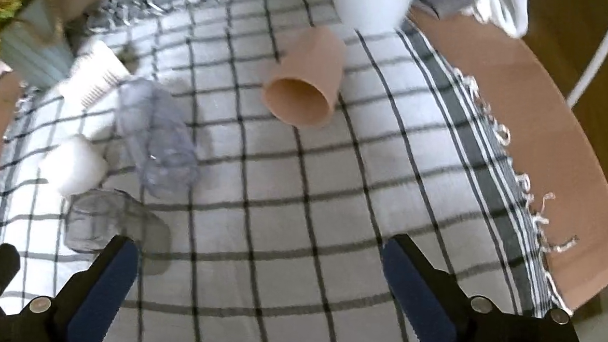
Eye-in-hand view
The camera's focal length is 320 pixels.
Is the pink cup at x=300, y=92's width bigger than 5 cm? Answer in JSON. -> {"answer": true}
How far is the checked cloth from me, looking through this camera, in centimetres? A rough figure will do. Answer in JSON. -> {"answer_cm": 25}
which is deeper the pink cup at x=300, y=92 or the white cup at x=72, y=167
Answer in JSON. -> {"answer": "pink cup"}
